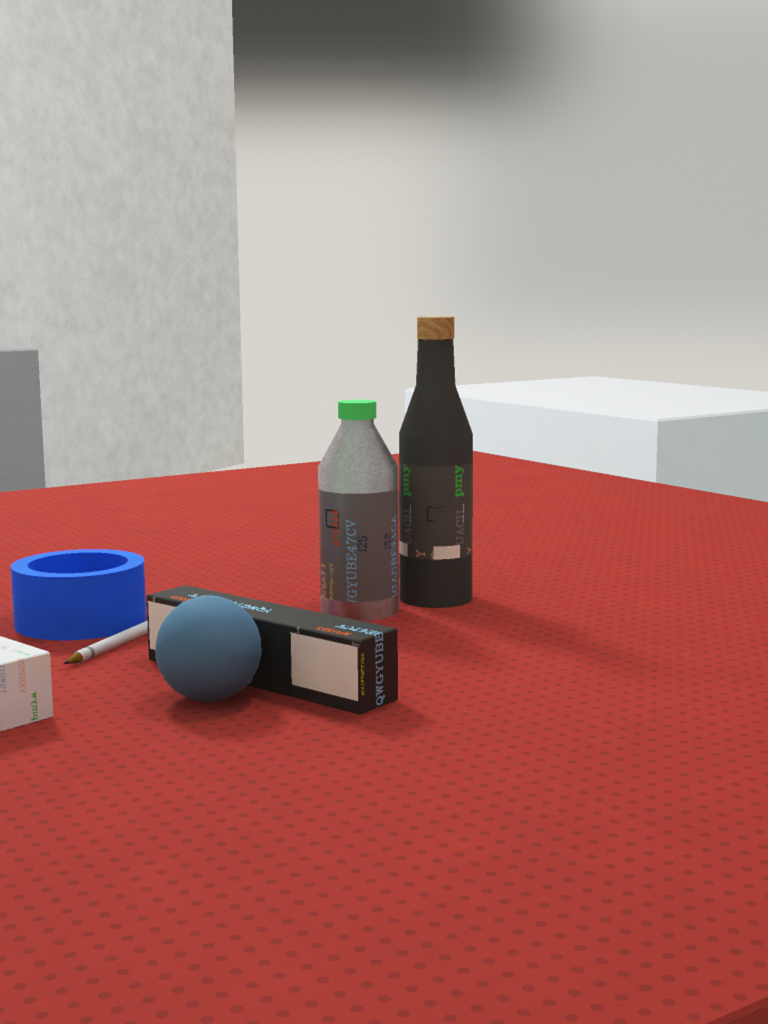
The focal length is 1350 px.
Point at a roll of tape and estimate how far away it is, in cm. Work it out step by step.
Pixel: (78, 594)
Opposite edges: (12, 598), (144, 590)
Apparent span = sqrt((144 - 12)**2 + (598 - 590)**2) = 132 px
Real span ~ 9.8 cm
Depth = focal length * real span / apparent span = 1350 * 9.8 / 132 = 100.2 cm
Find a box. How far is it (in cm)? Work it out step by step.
Pixel: (306, 651)
Opposite edges: (263, 689), (280, 604)
Apparent span = sqrt((280 - 263)**2 + (689 - 604)**2) = 87 px
Real span ~ 5.9 cm
Depth = focal length * real span / apparent span = 1350 * 5.9 / 87 = 91.6 cm
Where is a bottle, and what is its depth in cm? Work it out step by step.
Pixel: (358, 519)
Opposite edges: (319, 510), (397, 509)
Apparent span = sqrt((397 - 319)**2 + (510 - 509)**2) = 78 px
Real span ~ 6.1 cm
Depth = focal length * real span / apparent span = 1350 * 6.1 / 78 = 105.6 cm
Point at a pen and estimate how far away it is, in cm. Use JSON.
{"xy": [108, 644], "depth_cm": 96.7}
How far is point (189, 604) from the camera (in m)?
0.841
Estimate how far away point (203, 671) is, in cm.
82.3
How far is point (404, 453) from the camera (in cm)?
107.9
